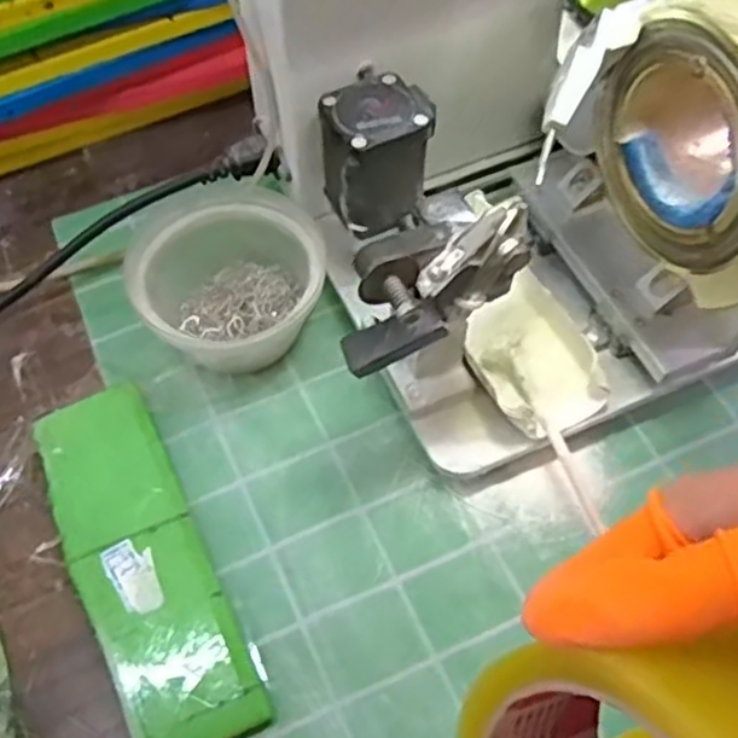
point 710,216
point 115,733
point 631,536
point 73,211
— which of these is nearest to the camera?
point 631,536

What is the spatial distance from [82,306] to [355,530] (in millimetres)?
207

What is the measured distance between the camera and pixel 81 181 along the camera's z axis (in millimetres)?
495

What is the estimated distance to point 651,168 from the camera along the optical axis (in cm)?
32.0

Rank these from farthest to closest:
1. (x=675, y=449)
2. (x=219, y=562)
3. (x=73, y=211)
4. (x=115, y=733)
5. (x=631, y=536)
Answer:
(x=73, y=211) → (x=675, y=449) → (x=219, y=562) → (x=115, y=733) → (x=631, y=536)

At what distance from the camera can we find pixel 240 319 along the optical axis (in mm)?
409

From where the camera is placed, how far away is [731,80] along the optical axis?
263mm

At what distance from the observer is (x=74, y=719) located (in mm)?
327

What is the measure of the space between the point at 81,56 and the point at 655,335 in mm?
351

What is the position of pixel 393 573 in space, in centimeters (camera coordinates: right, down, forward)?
(1.1, 9.4, 36.1)

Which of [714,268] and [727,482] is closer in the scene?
[727,482]

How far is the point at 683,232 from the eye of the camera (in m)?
0.311

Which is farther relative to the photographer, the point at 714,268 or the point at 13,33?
the point at 13,33

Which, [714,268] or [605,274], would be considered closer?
[714,268]

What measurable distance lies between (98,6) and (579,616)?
1.354 feet

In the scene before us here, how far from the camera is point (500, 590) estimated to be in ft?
1.170

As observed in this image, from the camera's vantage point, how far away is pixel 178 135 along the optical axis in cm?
51.6

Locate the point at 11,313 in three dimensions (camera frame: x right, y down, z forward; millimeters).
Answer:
(-203, -31, 440)

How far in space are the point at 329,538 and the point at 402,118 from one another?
0.195 m

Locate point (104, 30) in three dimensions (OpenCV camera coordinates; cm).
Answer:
(-15.1, -19.3, 45.2)

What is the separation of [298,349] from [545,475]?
14.4 centimetres

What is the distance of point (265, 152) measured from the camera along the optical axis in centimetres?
43.0

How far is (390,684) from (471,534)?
0.078 metres
